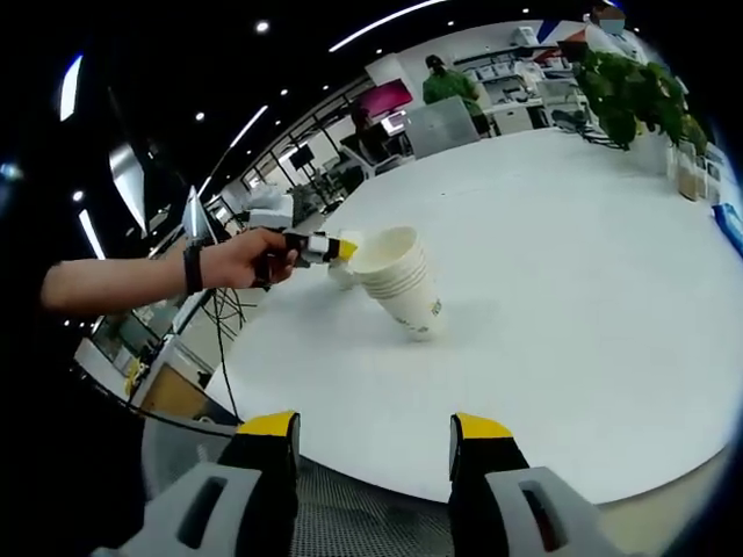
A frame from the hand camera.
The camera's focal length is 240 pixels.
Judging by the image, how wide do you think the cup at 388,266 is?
0.060 m
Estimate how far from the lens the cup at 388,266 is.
0.204 m
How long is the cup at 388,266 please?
0.125 m
